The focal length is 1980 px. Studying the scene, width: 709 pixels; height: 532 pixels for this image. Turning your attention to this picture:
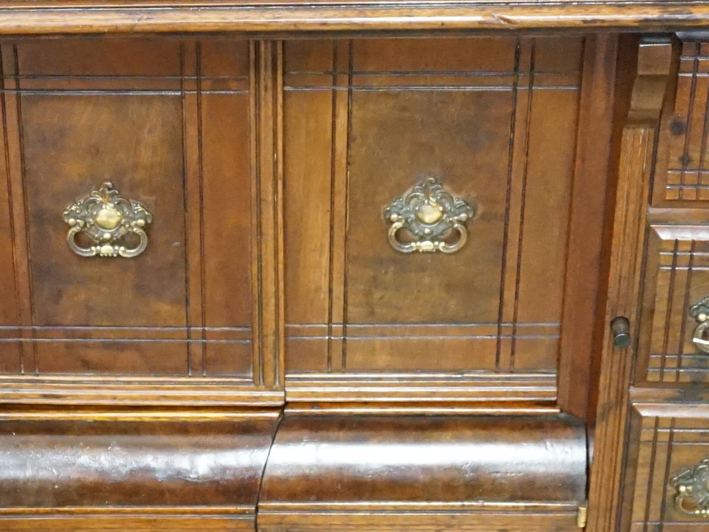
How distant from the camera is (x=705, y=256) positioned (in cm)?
179

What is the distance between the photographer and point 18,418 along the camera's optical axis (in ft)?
6.30

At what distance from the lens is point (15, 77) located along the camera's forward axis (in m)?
1.75

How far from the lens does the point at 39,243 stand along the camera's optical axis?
6.04 feet

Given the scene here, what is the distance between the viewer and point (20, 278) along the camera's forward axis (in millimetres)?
1857

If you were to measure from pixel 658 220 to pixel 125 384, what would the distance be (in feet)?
1.75

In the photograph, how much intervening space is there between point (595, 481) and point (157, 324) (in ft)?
1.46

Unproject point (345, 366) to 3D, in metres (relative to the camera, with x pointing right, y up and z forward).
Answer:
(-0.01, -0.10, 1.93)

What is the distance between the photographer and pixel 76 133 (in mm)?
1783

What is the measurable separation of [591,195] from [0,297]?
1.84 ft

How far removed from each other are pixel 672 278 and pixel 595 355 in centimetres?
12

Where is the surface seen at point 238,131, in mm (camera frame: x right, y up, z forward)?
(-105, 121, 1791)

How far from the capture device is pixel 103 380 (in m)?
1.92

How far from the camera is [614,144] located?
1780mm

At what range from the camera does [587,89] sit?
5.81ft

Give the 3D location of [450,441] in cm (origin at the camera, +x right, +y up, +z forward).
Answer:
(9, -17, 192)

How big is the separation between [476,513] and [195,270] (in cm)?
36

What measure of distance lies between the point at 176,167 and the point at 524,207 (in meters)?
0.32
